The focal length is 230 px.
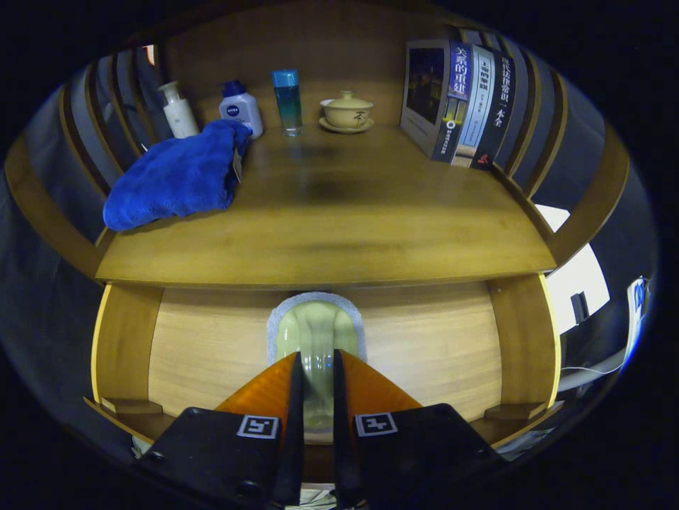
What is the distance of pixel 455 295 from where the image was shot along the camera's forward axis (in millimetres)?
292

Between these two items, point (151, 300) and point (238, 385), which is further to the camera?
point (151, 300)

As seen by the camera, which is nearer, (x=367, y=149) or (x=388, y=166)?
(x=388, y=166)

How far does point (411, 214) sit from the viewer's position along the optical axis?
0.215 meters

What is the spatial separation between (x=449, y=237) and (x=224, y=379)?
1.018ft

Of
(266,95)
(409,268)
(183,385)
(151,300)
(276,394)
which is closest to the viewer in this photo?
(276,394)

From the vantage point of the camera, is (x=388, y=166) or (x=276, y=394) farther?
(x=388, y=166)

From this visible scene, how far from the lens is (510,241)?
198 mm

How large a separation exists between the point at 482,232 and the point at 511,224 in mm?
60

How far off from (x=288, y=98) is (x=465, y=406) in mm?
555

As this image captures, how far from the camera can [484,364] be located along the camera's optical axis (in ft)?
0.770

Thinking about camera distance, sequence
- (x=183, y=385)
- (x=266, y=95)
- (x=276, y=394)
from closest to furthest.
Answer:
(x=276, y=394) < (x=183, y=385) < (x=266, y=95)

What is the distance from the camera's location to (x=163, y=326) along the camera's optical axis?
249 mm

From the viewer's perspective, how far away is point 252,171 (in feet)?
0.870

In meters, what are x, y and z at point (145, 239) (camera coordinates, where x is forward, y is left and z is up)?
(0.192, 0.216, 0.024)

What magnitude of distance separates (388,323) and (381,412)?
0.206 metres

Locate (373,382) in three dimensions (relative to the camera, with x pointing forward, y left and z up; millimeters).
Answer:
(99, -19, -72)

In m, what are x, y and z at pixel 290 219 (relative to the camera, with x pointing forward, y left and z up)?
(0.208, 0.045, 0.038)

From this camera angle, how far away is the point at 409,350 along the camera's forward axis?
0.251 metres

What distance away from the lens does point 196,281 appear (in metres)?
0.166

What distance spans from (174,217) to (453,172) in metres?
0.358

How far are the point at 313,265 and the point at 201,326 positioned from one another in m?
0.208

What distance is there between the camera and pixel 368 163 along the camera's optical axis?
274 millimetres
